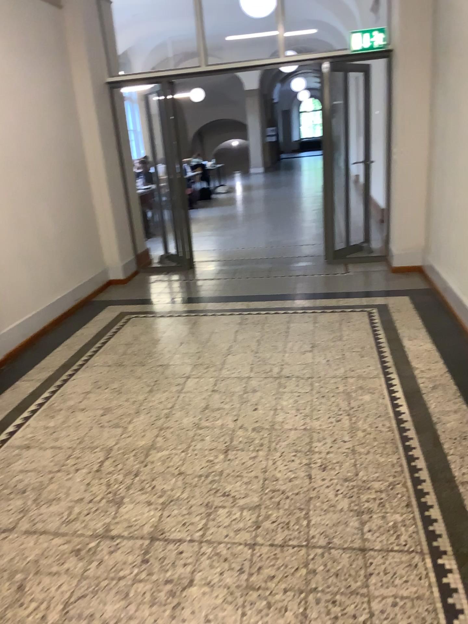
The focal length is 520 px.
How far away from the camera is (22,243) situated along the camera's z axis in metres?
4.18

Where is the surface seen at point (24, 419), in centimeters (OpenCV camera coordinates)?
(-122, 67, 303)

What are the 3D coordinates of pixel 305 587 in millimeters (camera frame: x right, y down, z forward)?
(241, 948, 1739)

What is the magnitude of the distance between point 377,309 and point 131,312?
2.18 metres

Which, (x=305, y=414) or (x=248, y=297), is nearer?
(x=305, y=414)

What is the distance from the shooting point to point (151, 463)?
2.50 m

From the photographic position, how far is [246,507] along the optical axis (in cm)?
215

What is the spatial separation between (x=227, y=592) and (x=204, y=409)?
50.2 inches

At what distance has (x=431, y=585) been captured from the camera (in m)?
1.70

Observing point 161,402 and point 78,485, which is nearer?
point 78,485

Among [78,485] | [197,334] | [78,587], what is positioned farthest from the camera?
[197,334]

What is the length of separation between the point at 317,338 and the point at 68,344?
77.3 inches

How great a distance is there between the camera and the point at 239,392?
123 inches

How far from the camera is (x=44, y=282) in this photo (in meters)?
4.54

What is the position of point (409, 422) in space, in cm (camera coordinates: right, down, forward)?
(90, 60, 265)

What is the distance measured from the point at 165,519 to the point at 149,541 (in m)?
0.13

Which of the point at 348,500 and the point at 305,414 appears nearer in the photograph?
the point at 348,500

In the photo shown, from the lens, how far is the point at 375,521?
78.6 inches

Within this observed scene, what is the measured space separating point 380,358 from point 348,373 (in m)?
0.30

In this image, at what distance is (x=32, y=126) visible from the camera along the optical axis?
443 cm

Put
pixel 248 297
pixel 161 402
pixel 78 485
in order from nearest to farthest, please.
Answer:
1. pixel 78 485
2. pixel 161 402
3. pixel 248 297

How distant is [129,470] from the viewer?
2457 mm

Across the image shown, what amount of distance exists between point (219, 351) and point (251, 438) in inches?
46.4
